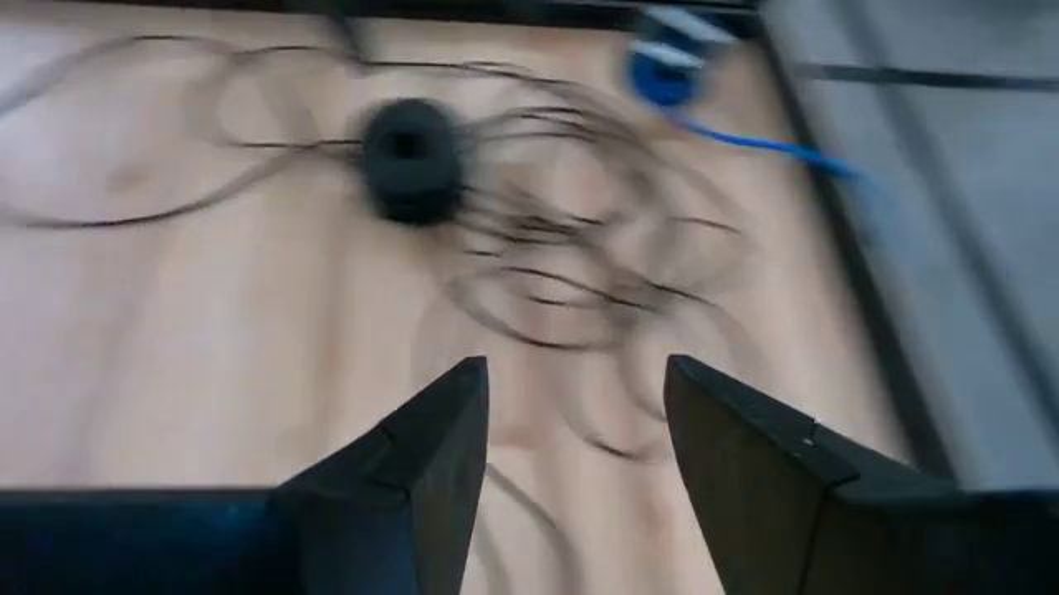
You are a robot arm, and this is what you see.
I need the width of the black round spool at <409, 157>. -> Best guess: 0.057 m.
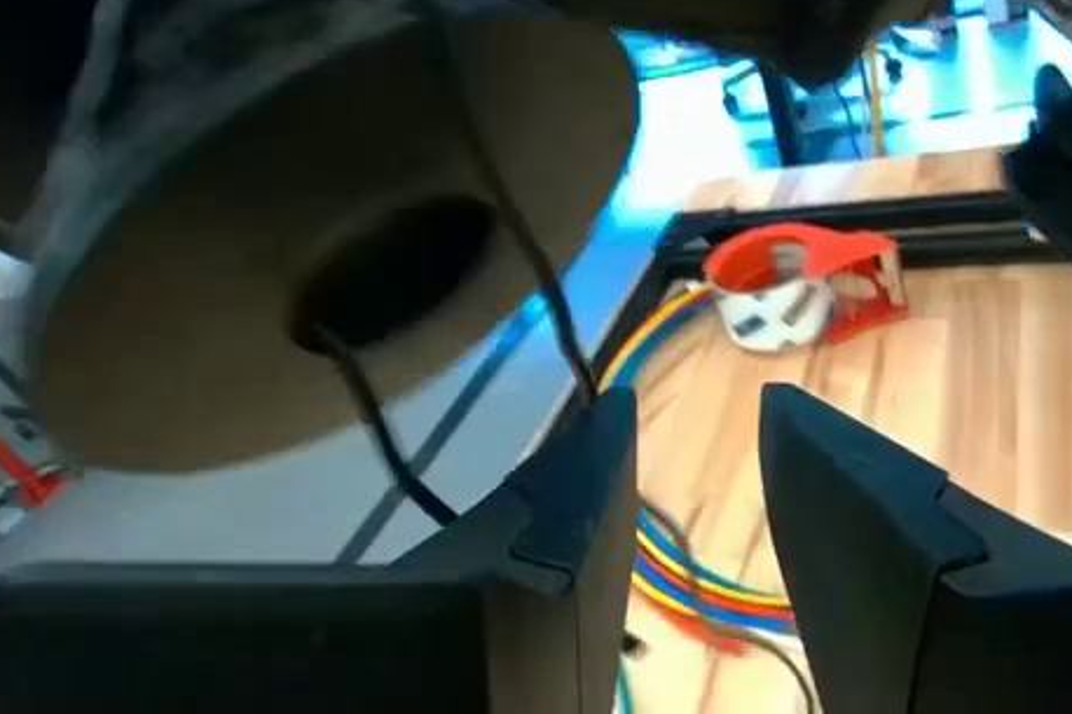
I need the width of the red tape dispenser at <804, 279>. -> Best guess: 0.087 m.
